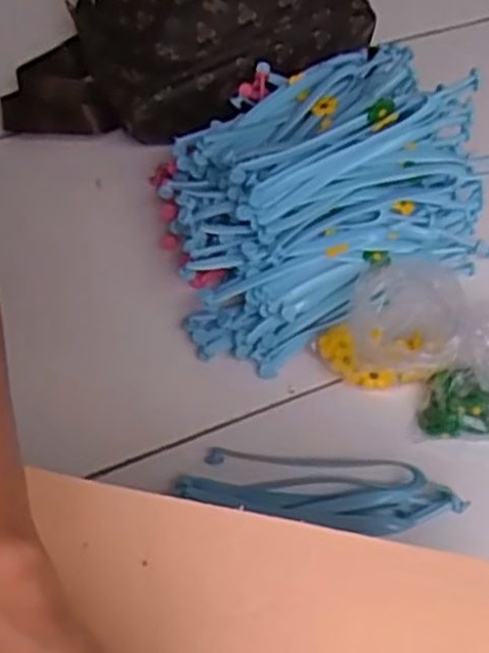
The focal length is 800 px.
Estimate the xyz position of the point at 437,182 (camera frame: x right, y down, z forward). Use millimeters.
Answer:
(152, -113, 619)

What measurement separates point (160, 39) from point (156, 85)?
3.9cm

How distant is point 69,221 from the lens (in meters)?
0.756

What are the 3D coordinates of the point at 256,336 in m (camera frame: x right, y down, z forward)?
(0.010, 0.008, 0.636)

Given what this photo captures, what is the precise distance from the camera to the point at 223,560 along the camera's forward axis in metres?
0.306

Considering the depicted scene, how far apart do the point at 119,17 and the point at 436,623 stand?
0.612 metres

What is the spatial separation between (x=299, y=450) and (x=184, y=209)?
0.700ft

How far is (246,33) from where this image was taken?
71.9 centimetres

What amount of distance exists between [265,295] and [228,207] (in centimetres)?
7.6

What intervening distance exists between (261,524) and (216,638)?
4.6 cm

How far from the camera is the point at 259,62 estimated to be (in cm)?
72.8

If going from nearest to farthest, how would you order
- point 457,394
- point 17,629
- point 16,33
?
point 17,629
point 457,394
point 16,33

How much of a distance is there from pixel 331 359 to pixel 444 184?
16.5 centimetres

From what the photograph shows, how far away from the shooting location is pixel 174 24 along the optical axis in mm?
707

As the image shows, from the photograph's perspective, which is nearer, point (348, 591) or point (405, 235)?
point (348, 591)

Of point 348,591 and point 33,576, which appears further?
point 348,591

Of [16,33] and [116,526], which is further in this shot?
[16,33]

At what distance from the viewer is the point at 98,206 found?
29.60 inches

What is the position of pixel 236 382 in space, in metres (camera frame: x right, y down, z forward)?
(-0.006, 0.045, 0.642)

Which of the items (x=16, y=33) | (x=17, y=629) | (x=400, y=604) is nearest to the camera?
(x=17, y=629)

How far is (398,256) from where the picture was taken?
0.632 m

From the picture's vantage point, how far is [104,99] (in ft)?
2.511

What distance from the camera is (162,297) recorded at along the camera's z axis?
701mm
